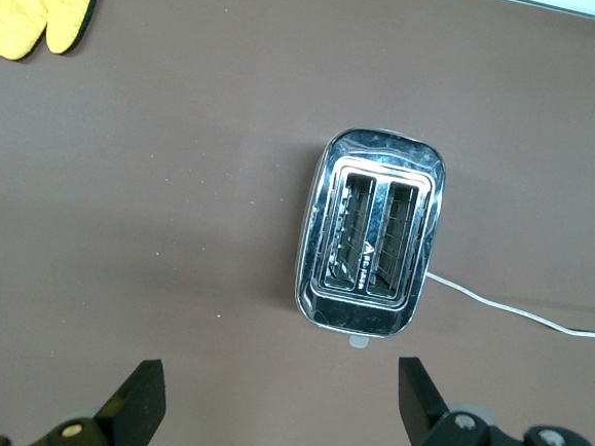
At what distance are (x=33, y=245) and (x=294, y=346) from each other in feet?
1.49

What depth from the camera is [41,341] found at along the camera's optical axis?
65.9 centimetres

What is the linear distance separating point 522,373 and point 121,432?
2.404 ft

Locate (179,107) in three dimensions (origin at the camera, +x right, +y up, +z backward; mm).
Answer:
(-188, 184, -636)

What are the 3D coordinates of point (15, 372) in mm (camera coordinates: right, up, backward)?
(-463, -246, -662)

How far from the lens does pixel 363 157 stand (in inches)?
18.10

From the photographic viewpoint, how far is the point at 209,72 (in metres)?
0.63

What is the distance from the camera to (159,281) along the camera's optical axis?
655mm

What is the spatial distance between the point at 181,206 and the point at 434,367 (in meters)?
0.50

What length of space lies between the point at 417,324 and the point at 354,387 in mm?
152

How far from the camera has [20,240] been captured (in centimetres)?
64.8

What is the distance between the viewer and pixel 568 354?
669 millimetres

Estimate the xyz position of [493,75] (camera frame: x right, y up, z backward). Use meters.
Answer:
(0.322, 0.242, -0.638)

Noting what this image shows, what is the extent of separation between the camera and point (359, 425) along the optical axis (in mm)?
674

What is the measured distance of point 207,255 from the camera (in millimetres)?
653

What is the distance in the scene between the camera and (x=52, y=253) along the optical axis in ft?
2.13

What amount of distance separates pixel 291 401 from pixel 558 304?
19.06 inches

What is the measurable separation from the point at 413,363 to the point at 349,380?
1.896 ft

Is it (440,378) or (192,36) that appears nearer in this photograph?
(192,36)
